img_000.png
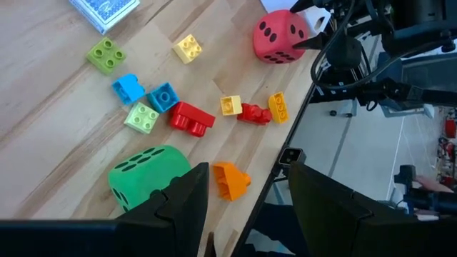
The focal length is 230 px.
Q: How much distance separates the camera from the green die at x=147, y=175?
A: about 251 mm
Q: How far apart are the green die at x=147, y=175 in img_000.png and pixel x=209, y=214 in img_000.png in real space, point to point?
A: about 179 mm
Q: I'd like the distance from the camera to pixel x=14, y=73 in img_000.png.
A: about 240 mm
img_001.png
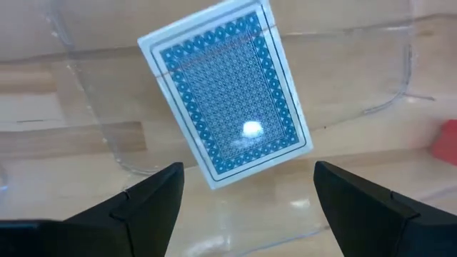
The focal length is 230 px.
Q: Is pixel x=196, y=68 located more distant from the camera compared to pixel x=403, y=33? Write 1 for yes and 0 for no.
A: 0
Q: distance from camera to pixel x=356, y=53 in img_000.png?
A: about 358 mm
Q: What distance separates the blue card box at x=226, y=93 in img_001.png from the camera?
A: about 120 mm
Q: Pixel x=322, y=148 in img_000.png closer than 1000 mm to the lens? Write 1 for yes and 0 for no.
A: 0
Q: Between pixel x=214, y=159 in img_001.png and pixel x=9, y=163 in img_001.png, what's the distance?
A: about 154 mm
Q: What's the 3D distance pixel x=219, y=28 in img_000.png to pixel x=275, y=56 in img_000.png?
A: about 124 mm
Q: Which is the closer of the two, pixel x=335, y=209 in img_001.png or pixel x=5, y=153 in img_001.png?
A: pixel x=335, y=209 in img_001.png
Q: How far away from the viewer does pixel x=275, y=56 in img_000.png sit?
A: about 461 mm
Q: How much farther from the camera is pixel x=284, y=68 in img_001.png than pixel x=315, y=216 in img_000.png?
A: 39 mm
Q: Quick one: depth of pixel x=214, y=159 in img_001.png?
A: about 130 mm
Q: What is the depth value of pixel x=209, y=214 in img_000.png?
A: about 393 mm
